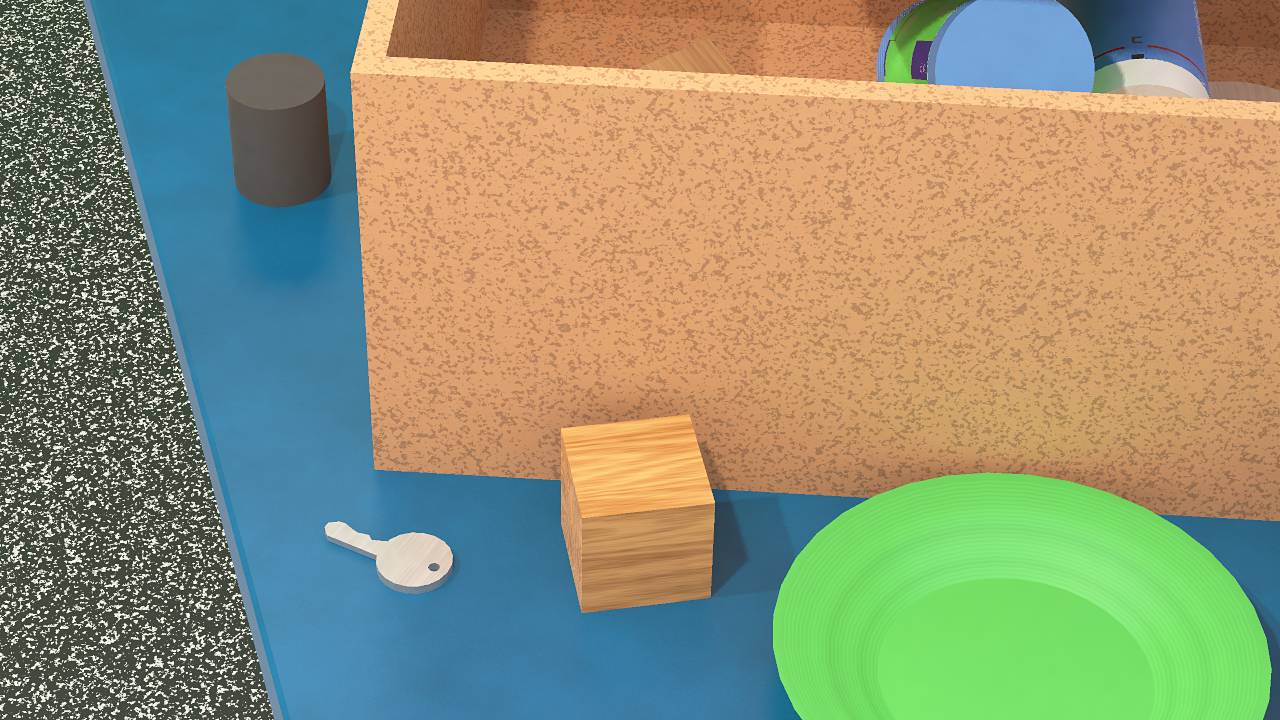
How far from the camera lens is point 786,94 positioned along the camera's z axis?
879mm

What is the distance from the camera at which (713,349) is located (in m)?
0.948

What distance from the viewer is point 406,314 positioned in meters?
0.947

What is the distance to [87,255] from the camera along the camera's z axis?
2215 millimetres

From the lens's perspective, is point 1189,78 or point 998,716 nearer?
point 998,716

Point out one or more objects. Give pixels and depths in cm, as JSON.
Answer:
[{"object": "cylinder", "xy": [279, 129], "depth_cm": 108.4}, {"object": "key", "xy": [400, 557], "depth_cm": 95.7}]

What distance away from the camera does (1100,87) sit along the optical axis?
103.5cm

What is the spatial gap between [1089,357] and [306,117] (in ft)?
1.078

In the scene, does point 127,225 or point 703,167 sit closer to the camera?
point 703,167

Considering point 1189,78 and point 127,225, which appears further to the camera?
point 127,225

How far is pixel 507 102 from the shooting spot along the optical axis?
888 millimetres

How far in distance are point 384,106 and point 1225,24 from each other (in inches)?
17.75

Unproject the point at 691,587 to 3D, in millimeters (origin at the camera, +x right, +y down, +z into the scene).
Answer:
(17, 76, 944)

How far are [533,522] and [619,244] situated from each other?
113 millimetres

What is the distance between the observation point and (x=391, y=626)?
937mm

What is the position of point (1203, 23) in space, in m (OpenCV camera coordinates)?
(0.239, -0.143, 1.194)

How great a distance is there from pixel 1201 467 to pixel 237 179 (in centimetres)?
39.5

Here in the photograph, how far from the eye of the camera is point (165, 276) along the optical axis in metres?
1.077
